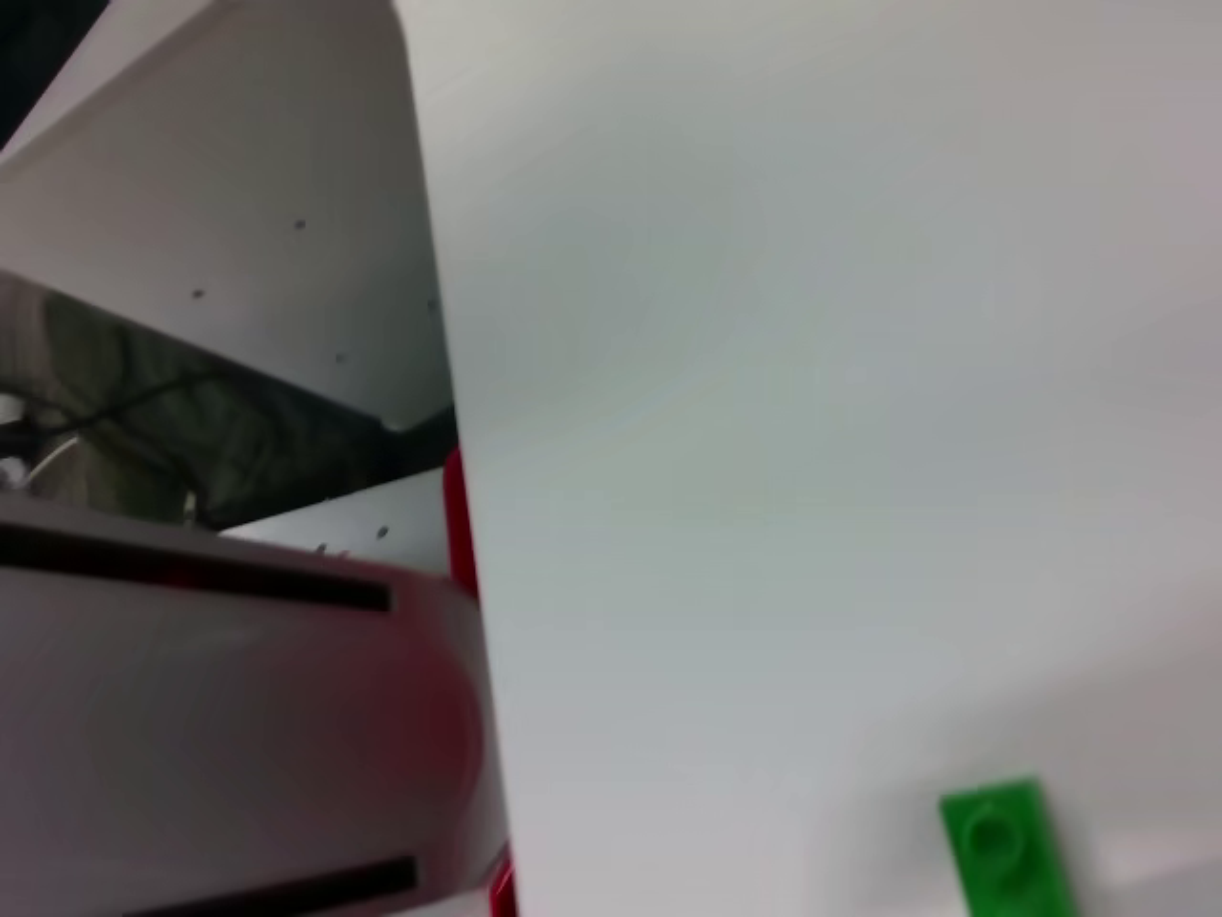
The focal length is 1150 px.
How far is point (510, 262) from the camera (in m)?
0.265
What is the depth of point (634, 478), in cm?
24.3
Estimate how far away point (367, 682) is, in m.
0.629
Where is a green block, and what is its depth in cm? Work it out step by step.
Pixel: (1003, 841)
Edges: (960, 870), (1055, 843)
Size in pixels = sqrt((1055 - 960)^2 + (870 - 843)^2) = 99 px
Real size ≈ 1.7 cm
Distance = focal length * real size / size in pixels = 1150 * 1.7 / 99 = 19.7 cm
